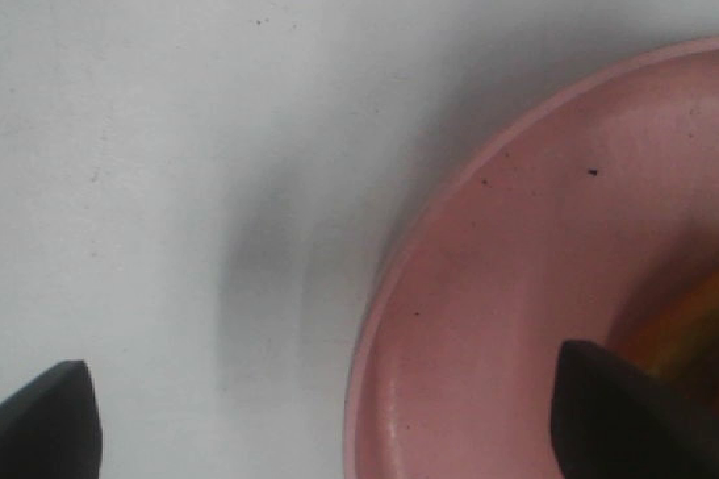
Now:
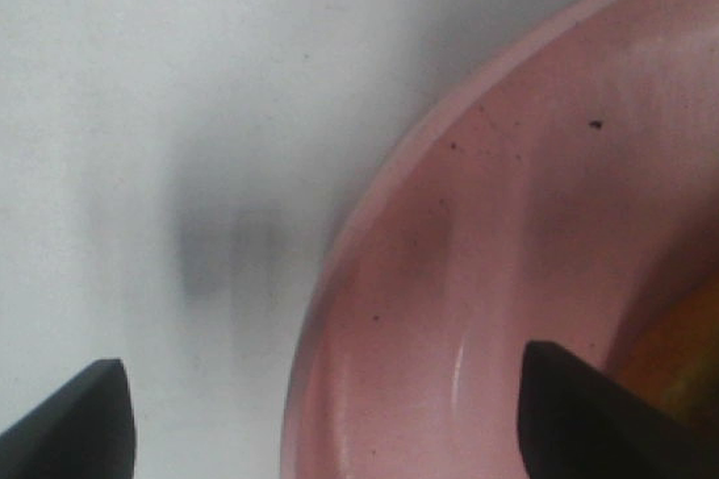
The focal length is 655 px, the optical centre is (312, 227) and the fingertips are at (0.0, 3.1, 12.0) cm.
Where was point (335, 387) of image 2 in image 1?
[382, 370]
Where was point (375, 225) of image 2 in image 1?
[419, 239]
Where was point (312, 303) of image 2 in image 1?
[367, 300]
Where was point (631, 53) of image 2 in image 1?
[618, 121]
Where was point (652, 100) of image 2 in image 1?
[635, 155]
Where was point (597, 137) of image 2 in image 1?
[594, 181]
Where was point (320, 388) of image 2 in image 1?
[371, 371]
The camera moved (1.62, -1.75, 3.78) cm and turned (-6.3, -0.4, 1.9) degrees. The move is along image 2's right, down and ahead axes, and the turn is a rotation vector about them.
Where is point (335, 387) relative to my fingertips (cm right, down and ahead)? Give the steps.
In image 1: (382, 370)
Lens distortion: small
Without the rotation = (382, 370) rotated by (6.3, 0.4, -1.9) degrees = (389, 294)
Shift in y = 294 − 387 = -93 px
Pixels from centre = 294 − 227 = 67 px
Depth = (focal length × move down − pixels from centre × move ahead) ÷ shift = (655 × (-1.75) − 67 × 3.78) ÷ (-93) = (-1146.25 − 253.26) ÷ (-93) = -1399.51 ÷ (-93) = 15.0 cm
Right of the camera = (x − centre x) × depth ÷ focal length = (335 − 312) × 15.0 ÷ 655 = 0.5 cm
Down from the camera = (y − centre y) × depth ÷ focal length = (387 − 227) × 15.0 ÷ 655 = 3.7 cm
Offset = (right, down, depth) − fingertips = (0.5, 3.7, 15.0) − (0.0, 3.1, 12.0) = (0.5, 0.6, 3.0) cm
Between the fingers? no
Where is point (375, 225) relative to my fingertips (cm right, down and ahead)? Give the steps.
In image 1: (419, 239)
Lens distortion: small
Without the rotation = (419, 239) rotated by (6.3, 0.4, -1.9) degrees = (423, 163)
Shift in y = 163 − 225 = -62 px
Pixels from centre = 163 − 227 = -64 px
Depth = (focal length × move down − pixels from centre × move ahead) ÷ shift = (655 × (-1.75) − (-64) × 3.78) ÷ (-62) = (-1146.25 − (-241.92)) ÷ (-62) = -904.33 ÷ (-62) = 14.6 cm
Right of the camera = (x − centre x) × depth ÷ focal length = (375 − 312) × 14.6 ÷ 655 = 1.4 cm
Down from the camera = (y − centre y) × depth ÷ focal length = (225 − 227) × 14.6 ÷ 655 = 0.0 cm
Offset = (right, down, depth) − fingertips = (1.4, 0.0, 14.6) − (0.0, 3.1, 12.0) = (1.4, -3.1, 2.6) cm
Between the fingers? no
